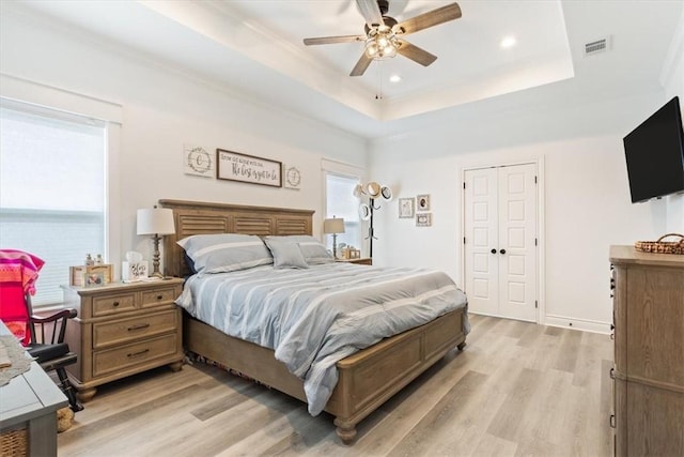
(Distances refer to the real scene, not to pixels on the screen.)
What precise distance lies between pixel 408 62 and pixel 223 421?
12.7 feet

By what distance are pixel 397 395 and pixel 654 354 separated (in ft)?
5.11

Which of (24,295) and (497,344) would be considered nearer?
(24,295)

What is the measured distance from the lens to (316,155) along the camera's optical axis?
16.6ft

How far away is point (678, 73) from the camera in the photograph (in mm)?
2924

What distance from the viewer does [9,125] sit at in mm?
2518

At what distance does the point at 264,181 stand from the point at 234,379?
93.7 inches

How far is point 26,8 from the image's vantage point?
8.25 ft

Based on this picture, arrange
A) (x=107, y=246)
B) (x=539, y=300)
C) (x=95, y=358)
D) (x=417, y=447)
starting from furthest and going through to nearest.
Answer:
(x=539, y=300) → (x=107, y=246) → (x=95, y=358) → (x=417, y=447)

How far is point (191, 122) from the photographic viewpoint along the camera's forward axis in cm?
357

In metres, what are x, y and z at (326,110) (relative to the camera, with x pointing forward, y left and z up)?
(4.56, 0.21, 1.57)

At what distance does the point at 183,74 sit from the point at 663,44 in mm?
4358

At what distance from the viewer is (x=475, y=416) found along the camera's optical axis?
2225mm

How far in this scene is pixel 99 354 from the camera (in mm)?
2457

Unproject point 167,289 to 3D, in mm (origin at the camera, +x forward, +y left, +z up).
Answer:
(2871, 1473, -514)

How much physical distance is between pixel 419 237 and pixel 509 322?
1.77m

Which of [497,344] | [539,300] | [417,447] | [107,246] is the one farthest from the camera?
[539,300]

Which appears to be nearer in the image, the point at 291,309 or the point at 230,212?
the point at 291,309

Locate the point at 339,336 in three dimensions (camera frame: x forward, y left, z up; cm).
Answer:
(198, 2, -63)

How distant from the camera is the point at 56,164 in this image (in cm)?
274

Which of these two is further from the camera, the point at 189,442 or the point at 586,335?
the point at 586,335

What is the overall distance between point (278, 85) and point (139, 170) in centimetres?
170

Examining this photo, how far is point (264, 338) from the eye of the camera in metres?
2.27
